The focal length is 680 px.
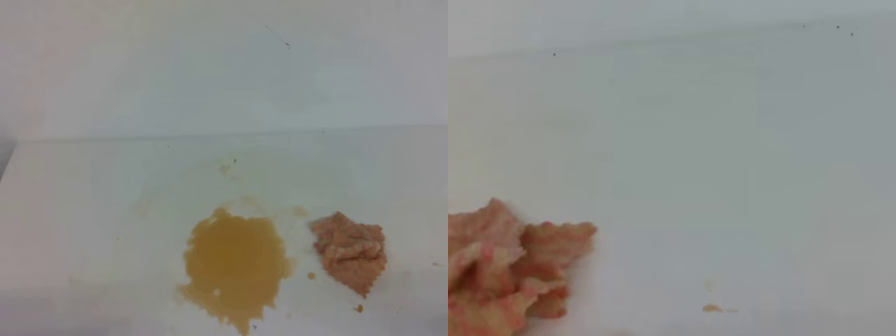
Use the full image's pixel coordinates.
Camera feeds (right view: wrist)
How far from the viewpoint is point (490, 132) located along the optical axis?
0.477m

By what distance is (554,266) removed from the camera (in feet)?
1.164

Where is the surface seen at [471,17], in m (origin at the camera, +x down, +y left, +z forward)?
(-0.121, 0.161, 0.551)

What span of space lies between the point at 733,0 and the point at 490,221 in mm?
292

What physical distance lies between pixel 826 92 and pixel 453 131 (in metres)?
0.266

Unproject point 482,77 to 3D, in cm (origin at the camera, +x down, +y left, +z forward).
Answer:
(-7.2, 15.0, 53.9)

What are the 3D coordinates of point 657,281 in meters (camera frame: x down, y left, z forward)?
(0.060, 0.008, 0.357)

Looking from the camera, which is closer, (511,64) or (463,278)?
(463,278)

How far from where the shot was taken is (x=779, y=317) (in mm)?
335

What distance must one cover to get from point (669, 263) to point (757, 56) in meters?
0.229

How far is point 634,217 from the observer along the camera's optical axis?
0.397 metres

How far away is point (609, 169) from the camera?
0.434 meters

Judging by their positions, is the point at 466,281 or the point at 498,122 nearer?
the point at 466,281

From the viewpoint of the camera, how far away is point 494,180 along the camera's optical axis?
433mm

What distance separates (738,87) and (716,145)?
0.072m

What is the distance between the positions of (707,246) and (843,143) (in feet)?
0.421

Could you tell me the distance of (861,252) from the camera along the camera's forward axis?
0.366 metres

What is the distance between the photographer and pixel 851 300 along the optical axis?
0.341 metres

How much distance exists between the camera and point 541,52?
0.565 meters

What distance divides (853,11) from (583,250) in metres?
0.323
